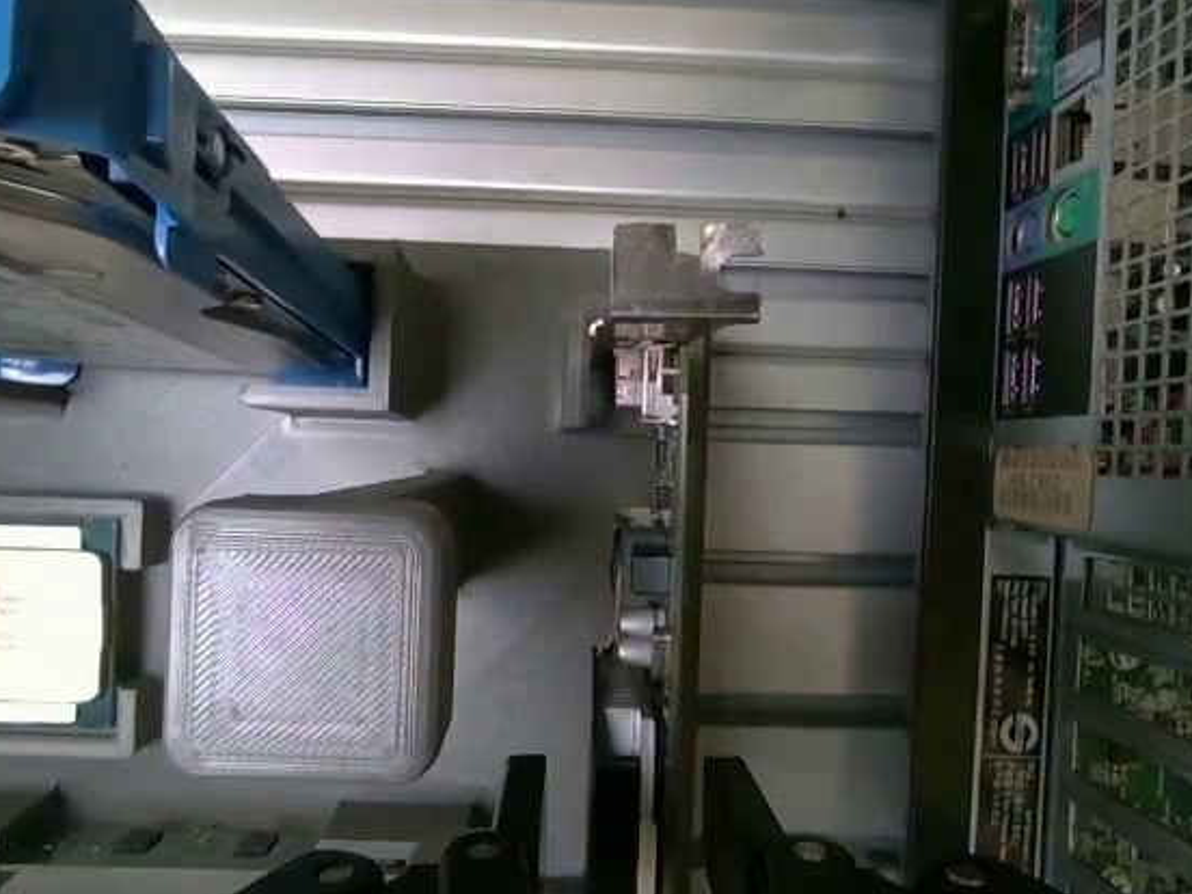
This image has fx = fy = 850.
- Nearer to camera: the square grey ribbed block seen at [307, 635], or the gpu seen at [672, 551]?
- The square grey ribbed block
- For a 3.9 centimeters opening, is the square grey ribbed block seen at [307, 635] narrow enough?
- Yep
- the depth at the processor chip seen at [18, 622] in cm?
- 20.9 centimeters
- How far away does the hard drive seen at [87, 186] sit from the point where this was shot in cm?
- 8.8 centimeters
